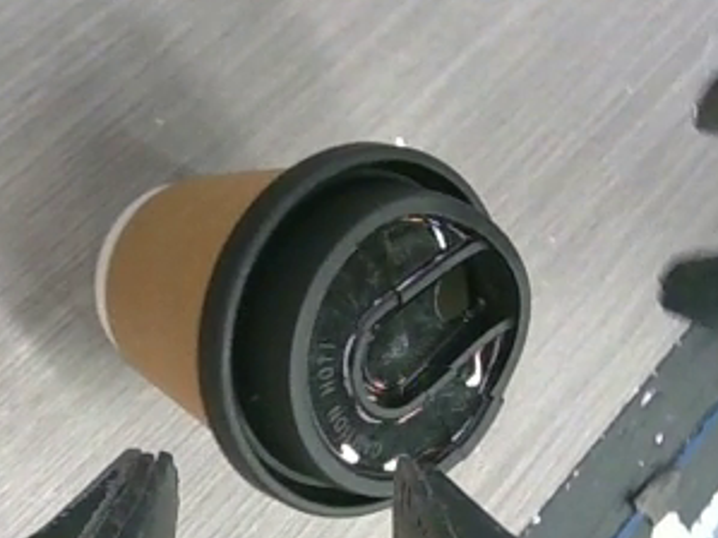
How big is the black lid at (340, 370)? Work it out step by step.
True size ≈ 8.5 cm
Opposite edges: (278, 495), (442, 166)
Apparent size = √((442 − 278)² + (495 − 166)²) = 368 px
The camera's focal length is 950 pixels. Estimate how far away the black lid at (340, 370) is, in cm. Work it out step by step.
Distance = focal length × true size / apparent size = 950 × 8.5 / 368 = 21.9 cm
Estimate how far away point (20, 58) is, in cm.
24.9
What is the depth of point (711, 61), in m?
0.439
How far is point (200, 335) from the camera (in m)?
0.204
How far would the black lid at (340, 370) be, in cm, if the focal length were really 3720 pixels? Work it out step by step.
Distance = focal length × true size / apparent size = 3720 × 8.5 / 368 = 85.9 cm
